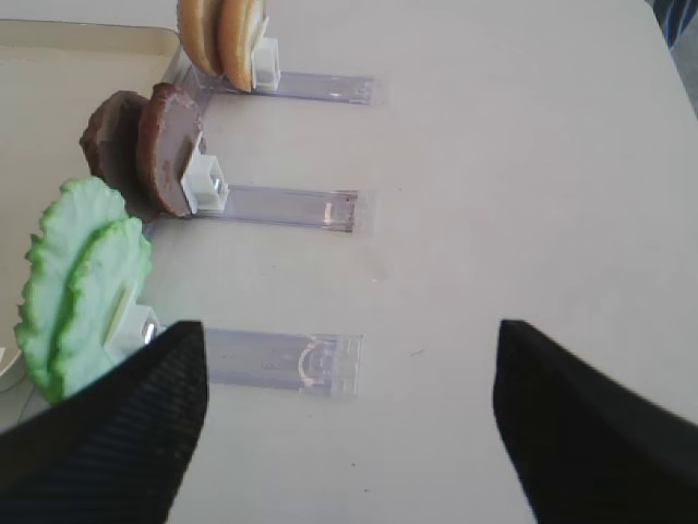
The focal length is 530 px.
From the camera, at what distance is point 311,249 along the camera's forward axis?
1.291ft

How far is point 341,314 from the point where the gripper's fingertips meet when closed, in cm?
24.0

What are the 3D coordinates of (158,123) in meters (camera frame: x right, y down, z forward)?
(-0.122, -0.076, 0.338)

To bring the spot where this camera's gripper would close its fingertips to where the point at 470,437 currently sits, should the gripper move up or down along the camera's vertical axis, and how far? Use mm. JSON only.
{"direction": "down", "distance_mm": 88}

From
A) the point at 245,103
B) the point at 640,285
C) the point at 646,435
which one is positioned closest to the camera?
the point at 646,435

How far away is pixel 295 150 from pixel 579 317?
0.845 ft

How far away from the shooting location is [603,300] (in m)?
0.37

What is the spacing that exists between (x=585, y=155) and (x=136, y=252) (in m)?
0.36

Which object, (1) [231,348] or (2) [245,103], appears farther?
(2) [245,103]

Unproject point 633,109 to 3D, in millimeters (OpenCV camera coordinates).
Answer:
(255, -123, 488)

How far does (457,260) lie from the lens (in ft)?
1.27

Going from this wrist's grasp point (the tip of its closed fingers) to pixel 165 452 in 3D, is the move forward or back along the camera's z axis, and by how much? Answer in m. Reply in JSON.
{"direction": "back", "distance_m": 0.025}

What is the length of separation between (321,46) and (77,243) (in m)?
0.36

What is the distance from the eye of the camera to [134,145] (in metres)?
0.36

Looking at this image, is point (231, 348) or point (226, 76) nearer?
point (231, 348)

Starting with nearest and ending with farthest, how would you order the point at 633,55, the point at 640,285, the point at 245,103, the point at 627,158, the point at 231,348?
the point at 231,348 → the point at 640,285 → the point at 627,158 → the point at 245,103 → the point at 633,55

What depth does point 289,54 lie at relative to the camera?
20.99 inches

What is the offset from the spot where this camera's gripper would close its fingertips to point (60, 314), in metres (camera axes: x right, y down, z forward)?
(-0.134, 0.007, 0.125)

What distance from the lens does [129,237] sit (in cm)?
30.8

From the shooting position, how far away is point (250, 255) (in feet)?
1.28

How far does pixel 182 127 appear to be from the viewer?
372 millimetres

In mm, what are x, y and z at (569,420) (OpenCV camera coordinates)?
(35, 28, 87)

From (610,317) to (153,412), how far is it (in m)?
0.34

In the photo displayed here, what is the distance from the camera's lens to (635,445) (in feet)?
0.23

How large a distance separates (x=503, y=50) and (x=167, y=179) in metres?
0.37

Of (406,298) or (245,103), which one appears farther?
(245,103)

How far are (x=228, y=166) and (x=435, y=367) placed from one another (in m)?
0.23
